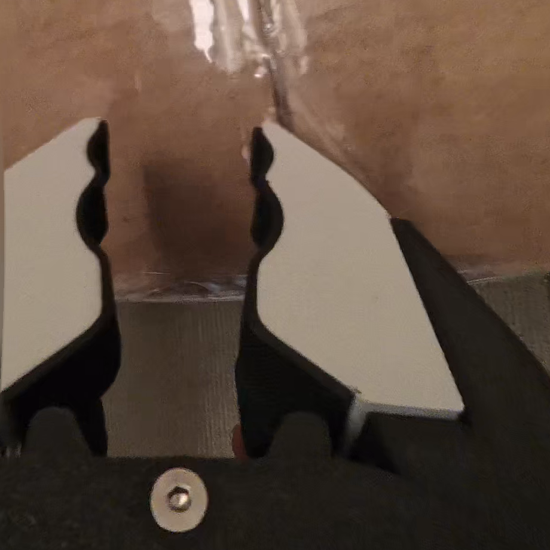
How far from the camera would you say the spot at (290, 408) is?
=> 7.8 centimetres
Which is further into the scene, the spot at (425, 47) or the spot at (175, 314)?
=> the spot at (175, 314)
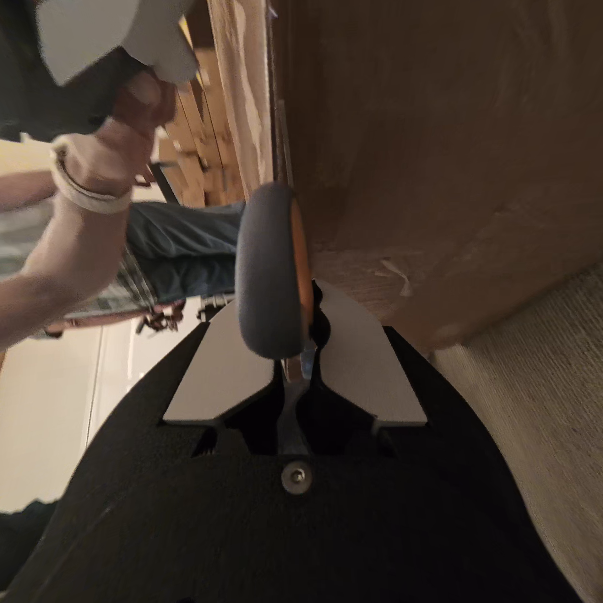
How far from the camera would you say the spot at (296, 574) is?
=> 3.8 centimetres
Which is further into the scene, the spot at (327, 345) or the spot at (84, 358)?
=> the spot at (84, 358)
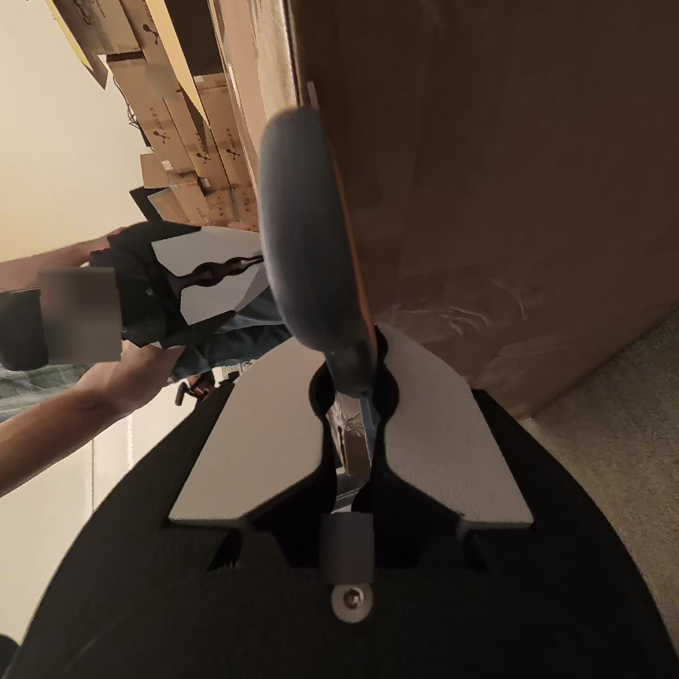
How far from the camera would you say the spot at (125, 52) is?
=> 208.6 centimetres
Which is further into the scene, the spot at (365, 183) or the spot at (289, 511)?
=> the spot at (365, 183)
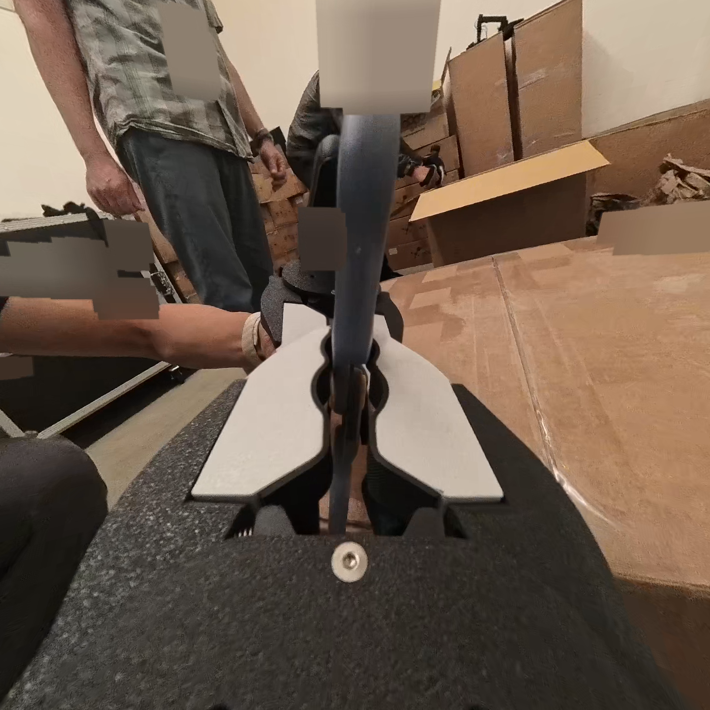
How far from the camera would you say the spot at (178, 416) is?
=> 136.1 centimetres
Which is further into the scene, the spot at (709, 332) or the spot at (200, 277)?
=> the spot at (200, 277)
